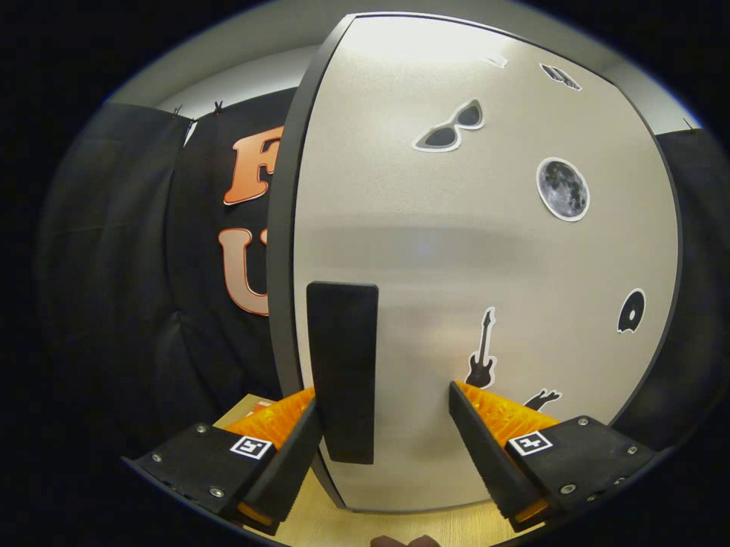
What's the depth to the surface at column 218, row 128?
0.693 metres
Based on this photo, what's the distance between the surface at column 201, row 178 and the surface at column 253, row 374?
0.808 metres
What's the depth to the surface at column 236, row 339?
0.707 metres
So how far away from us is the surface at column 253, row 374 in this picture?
0.709 metres
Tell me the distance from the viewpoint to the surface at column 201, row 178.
0.697 metres
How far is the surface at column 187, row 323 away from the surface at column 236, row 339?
0.218 metres
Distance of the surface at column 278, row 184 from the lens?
0.130 metres
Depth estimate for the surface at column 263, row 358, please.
0.695 metres
